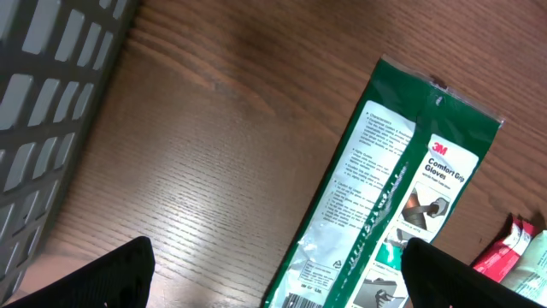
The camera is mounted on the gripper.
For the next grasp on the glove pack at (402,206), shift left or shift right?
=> right
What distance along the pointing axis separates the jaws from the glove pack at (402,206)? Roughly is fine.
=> 14 centimeters
